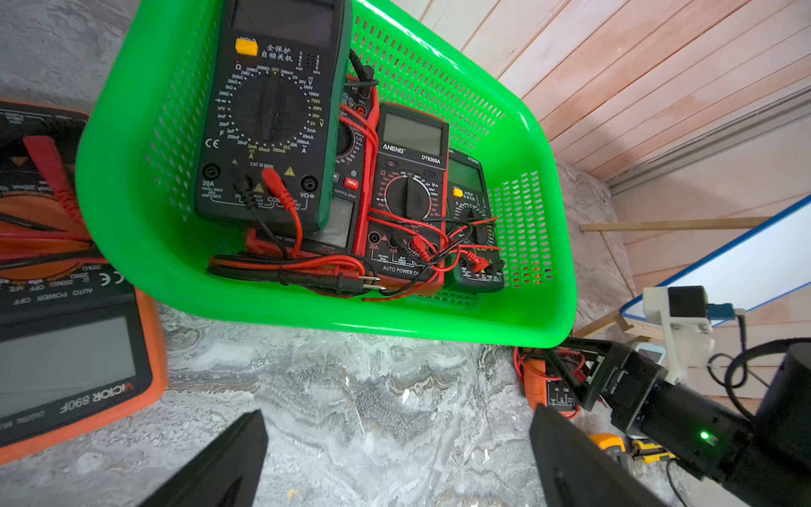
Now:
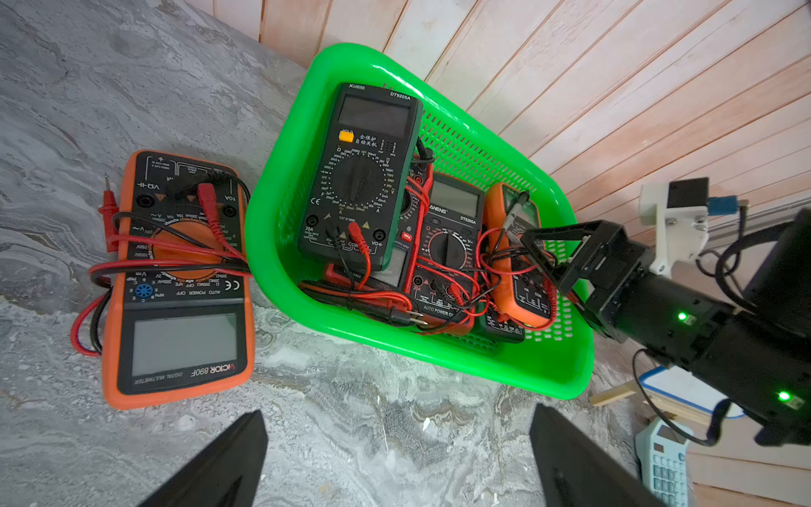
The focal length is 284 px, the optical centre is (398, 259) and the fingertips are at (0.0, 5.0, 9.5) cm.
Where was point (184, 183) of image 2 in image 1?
[1, 139]
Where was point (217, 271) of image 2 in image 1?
[83, 262]
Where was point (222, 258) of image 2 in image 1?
[87, 243]
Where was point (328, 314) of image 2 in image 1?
[254, 298]
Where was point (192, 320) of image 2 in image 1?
[54, 334]
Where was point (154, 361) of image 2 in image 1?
out of view
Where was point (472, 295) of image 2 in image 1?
[439, 248]
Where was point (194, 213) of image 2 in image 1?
[28, 183]
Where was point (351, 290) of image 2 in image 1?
[283, 260]
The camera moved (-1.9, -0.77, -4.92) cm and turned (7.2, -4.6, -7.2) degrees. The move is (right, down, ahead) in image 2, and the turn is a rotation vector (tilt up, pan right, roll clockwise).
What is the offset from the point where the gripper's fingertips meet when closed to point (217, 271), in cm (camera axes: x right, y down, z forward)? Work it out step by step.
Same point in image 1: (83, 262)
Lens distortion: small
With the camera's turn undone = (83, 262) rotated by (-7.2, 4.6, 7.2) degrees = (129, 261)
Parallax in x = 129 - 217 = -88 px
Pixels from centre = 129 - 398 = -269 px
Depth = (focal length * move right - pixels from centre * move ahead) / parallax = (284 * (-1.9) - (-269) * (-4.92)) / (-88) = (-539.6 - 1323.48) / (-88) = -1863.08 / (-88) = 21.2 cm
Right of the camera = (x - centre x) * depth / focal length = (217 - 398) * 21.2 / 284 = -13.5 cm
Down from the camera = (y - centre y) * depth / focal length = (271 - 259) * 21.2 / 284 = 0.9 cm
Offset = (right, down, depth) - fingertips = (-13.5, 0.9, 21.2) - (0.0, 5.0, 9.5) = (-13.5, -4.1, 11.7) cm
Between the fingers? no
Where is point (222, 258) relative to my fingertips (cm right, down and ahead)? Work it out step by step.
Same point in image 1: (87, 243)
Lens distortion: small
With the camera's turn undone = (87, 243) rotated by (-7.2, 4.6, 7.2) degrees = (137, 244)
Parallax in x = 137 - 222 = -85 px
Pixels from centre = 137 - 398 = -261 px
Depth = (focal length * move right - pixels from centre * move ahead) / parallax = (284 * (-1.9) - (-261) * (-4.92)) / (-85) = (-539.6 - 1284.12) / (-85) = -1823.72 / (-85) = 21.5 cm
Right of the camera = (x - centre x) * depth / focal length = (222 - 398) * 21.5 / 284 = -13.3 cm
Down from the camera = (y - centre y) * depth / focal length = (258 - 259) * 21.5 / 284 = -0.1 cm
Offset = (right, down, depth) - fingertips = (-13.3, -0.1, 21.5) - (0.0, 5.0, 9.5) = (-13.3, -5.1, 12.0) cm
Between the fingers? no
